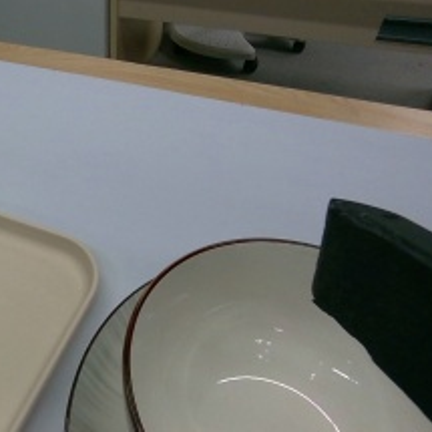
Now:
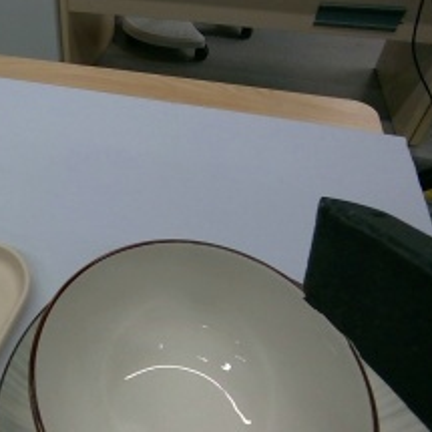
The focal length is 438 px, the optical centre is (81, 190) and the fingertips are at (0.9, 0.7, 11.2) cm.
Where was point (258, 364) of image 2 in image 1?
[364, 383]
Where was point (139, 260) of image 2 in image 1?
[233, 258]
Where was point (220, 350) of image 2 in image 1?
[315, 364]
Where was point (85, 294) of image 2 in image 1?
[175, 291]
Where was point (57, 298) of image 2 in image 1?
[151, 290]
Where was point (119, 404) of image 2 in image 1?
[204, 418]
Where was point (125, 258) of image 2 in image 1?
[220, 253]
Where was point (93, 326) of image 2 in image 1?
[181, 326]
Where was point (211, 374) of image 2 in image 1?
[305, 391]
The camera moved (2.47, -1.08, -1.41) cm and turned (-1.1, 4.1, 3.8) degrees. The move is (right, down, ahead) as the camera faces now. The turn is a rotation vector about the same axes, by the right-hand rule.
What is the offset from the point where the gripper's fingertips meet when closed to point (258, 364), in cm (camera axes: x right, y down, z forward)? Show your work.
In image 1: (364, 383)
Lens distortion: small
Corrected for the turn = (364, 383) rotated by (1.1, -4.1, -3.8) degrees = (331, 348)
Shift in x = 331 - 258 = 73 px
Pixels from centre = 331 - 81 = 250 px
Depth = (focal length × move right - pixels from centre × move ahead) / shift = (438 × 2.47 - 250 × (-1.41)) / 73 = (1081.86 - (-352.5)) / 73 = 1434.36 / 73 = 19.6 cm
Right of the camera = (x - centre x) × depth / focal length = (258 - 81) × 19.6 / 438 = 7.9 cm
Down from the camera = (y - centre y) × depth / focal length = (364 - 190) × 19.6 / 438 = 7.8 cm
From the fingertips = (right, down, depth) - fingertips = (7.9, 7.8, 19.6) - (0.9, 0.7, 11.2) = (7.0, 7.1, 8.4) cm
Between the fingers? no
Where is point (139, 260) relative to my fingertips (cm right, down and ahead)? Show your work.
In image 1: (233, 258)
Lens distortion: small
Corrected for the turn = (233, 258) rotated by (1.1, -4.1, -3.8) degrees = (202, 239)
Shift in x = 202 - 139 = 63 px
Pixels from centre = 202 - 81 = 121 px
Depth = (focal length × move right - pixels from centre × move ahead) / shift = (438 × 2.47 - 121 × (-1.41)) / 63 = (1081.86 - (-170.61)) / 63 = 1252.47 / 63 = 19.9 cm
Right of the camera = (x - centre x) × depth / focal length = (139 - 81) × 19.9 / 438 = 2.6 cm
Down from the camera = (y - centre y) × depth / focal length = (260 - 190) × 19.9 / 438 = 3.2 cm
From the fingertips = (right, down, depth) - fingertips = (2.6, 3.2, 19.9) - (0.9, 0.7, 11.2) = (1.7, 2.5, 8.7) cm
Between the fingers? no
